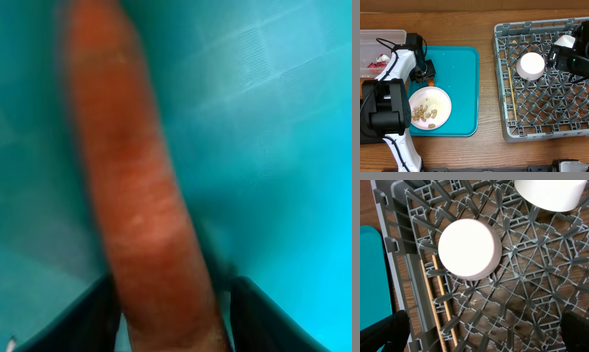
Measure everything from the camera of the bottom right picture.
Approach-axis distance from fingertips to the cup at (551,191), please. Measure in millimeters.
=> The cup at (551,191): 190 mm.
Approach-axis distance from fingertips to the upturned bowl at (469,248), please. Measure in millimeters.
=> The upturned bowl at (469,248): 181 mm.
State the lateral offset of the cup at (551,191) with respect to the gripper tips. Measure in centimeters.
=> Approximately 9.7 cm to the right.
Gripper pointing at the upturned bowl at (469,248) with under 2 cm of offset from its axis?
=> no
